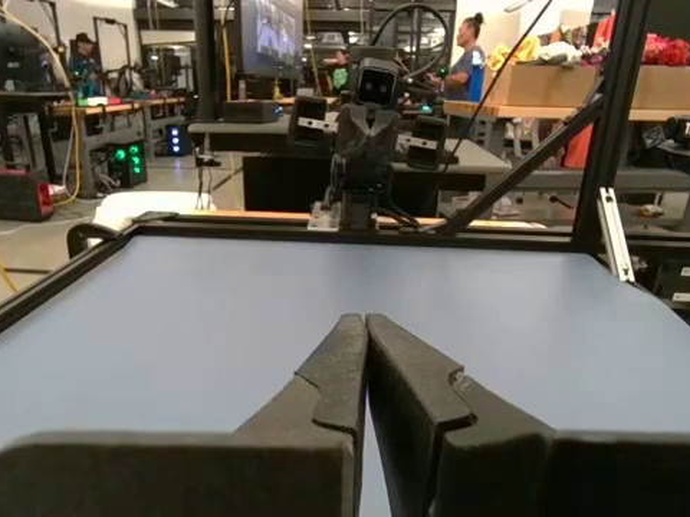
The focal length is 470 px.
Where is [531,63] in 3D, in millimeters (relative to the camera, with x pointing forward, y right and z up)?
(2268, 887, 932)

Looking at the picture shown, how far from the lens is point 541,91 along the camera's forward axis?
7.544ft

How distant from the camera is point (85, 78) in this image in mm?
3988

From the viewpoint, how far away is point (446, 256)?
2.408ft

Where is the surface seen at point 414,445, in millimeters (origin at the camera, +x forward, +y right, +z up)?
(71, 11, -29)

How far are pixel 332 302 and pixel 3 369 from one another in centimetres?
32.8

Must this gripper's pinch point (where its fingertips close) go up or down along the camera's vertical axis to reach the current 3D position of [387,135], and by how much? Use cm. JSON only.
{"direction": "up", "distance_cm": 16.8}

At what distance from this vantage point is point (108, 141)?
160.49 inches

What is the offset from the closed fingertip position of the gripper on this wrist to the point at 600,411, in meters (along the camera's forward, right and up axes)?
(0.267, 0.198, -0.102)

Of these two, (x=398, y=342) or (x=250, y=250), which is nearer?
(x=398, y=342)

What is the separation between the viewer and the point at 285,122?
51.52 inches

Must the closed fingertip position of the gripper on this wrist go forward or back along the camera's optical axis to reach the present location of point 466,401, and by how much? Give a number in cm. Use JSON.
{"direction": "back", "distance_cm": 4.4}

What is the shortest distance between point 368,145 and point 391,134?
1.48 inches

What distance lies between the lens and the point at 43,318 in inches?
18.69

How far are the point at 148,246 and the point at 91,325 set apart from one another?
27.1 cm

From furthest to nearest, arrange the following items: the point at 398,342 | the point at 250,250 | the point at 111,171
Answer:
the point at 111,171 > the point at 250,250 > the point at 398,342

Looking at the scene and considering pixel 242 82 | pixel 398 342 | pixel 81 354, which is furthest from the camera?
pixel 242 82

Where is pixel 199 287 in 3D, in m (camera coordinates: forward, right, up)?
(0.570, -0.182, -0.037)

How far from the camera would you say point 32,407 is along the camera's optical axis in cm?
33.9

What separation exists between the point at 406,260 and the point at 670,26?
123.66 inches

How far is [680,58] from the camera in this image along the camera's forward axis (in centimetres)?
250.5

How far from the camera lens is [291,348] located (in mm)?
443

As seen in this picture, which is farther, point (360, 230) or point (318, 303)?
point (360, 230)

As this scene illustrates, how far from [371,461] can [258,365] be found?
0.14m

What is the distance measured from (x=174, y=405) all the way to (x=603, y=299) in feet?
1.71

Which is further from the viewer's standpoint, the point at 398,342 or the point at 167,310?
the point at 167,310

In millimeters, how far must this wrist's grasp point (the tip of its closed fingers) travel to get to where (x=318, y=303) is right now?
433
